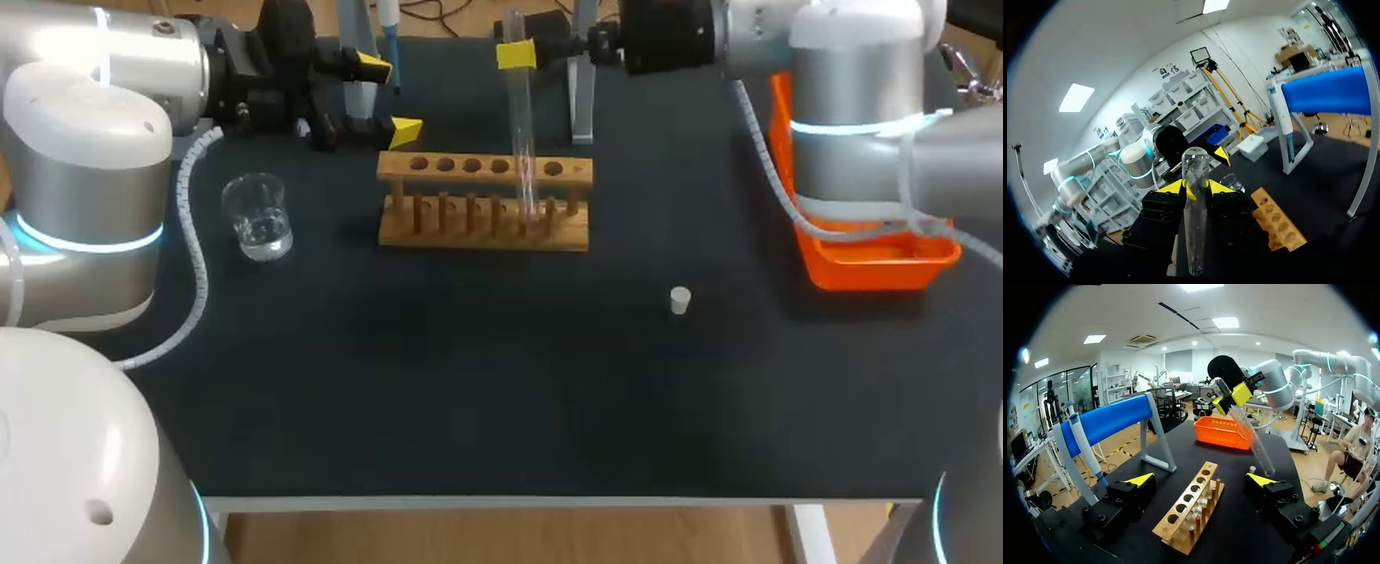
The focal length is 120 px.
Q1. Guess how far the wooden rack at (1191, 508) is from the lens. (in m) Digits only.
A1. 0.21

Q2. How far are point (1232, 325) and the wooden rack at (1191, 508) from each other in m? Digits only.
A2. 3.66

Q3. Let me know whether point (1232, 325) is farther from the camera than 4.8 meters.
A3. No

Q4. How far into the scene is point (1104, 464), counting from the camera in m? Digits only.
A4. 1.41

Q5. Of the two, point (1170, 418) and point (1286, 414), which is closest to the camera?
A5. point (1170, 418)

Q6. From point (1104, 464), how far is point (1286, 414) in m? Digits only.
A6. 5.71

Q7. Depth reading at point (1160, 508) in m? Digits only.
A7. 0.28

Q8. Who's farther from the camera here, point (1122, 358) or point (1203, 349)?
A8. point (1203, 349)

